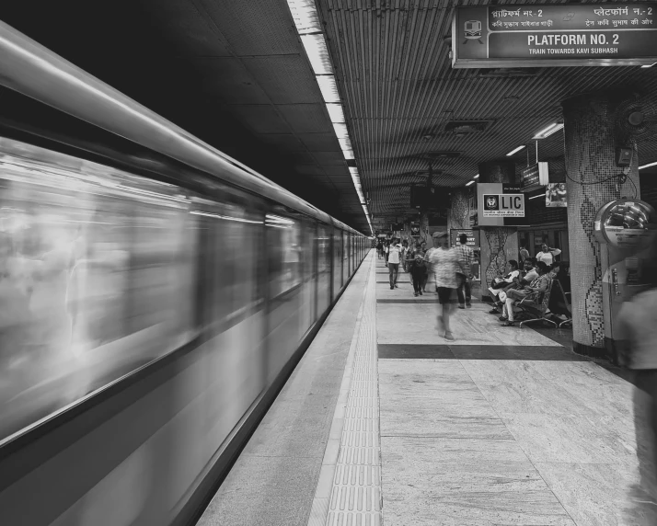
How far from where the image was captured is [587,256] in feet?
17.1

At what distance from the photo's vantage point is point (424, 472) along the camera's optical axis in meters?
2.49

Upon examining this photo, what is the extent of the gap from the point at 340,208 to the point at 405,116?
56.3 feet

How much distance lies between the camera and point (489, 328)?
265 inches

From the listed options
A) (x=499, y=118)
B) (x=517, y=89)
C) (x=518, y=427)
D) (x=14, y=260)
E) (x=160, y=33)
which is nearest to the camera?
(x=14, y=260)

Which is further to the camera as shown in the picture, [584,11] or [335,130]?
[335,130]

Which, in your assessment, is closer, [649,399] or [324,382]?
[649,399]

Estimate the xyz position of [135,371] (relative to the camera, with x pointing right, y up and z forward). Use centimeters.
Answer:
(-76, -43, 148)

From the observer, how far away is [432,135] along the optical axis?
24.8ft

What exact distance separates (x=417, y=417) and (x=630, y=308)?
6.68 feet

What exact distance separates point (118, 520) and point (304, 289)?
3689 millimetres

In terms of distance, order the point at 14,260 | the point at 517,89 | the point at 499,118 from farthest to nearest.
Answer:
the point at 499,118 → the point at 517,89 → the point at 14,260

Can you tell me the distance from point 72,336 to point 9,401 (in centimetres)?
25

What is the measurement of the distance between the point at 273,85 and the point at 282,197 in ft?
8.58

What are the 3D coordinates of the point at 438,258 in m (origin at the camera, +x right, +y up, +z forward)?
(1.74, 0.07, 5.96)

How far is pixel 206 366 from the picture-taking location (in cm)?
209

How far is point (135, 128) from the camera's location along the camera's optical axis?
1425mm

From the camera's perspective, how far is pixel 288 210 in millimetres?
3871

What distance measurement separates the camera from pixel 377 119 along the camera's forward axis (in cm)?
664

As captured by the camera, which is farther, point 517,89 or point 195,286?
point 517,89

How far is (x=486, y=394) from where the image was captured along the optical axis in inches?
148

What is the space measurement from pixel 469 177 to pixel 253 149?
22.8ft

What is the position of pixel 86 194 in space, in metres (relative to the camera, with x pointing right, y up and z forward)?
(-0.81, 0.23, 1.26)
